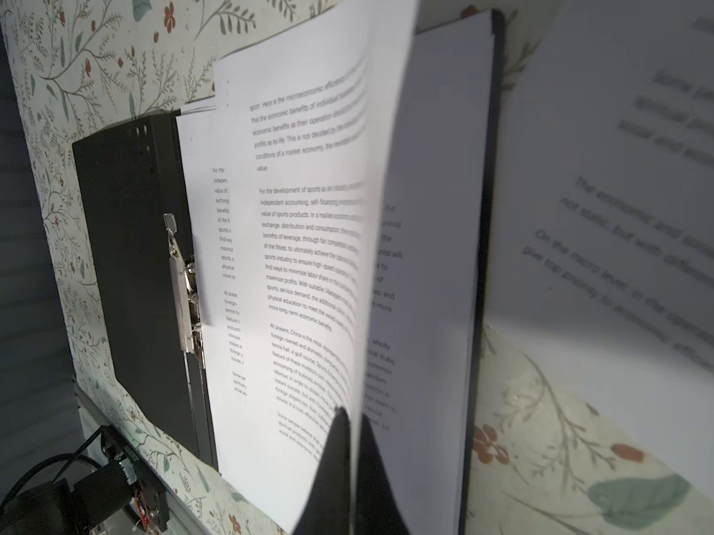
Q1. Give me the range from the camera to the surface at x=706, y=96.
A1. About 0.081 m

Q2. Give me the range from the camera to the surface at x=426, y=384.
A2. About 0.144 m

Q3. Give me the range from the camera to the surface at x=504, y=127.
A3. About 0.108 m

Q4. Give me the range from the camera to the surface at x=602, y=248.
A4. About 0.100 m

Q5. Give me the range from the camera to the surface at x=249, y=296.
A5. About 0.209 m

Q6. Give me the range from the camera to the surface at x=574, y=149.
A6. About 0.099 m

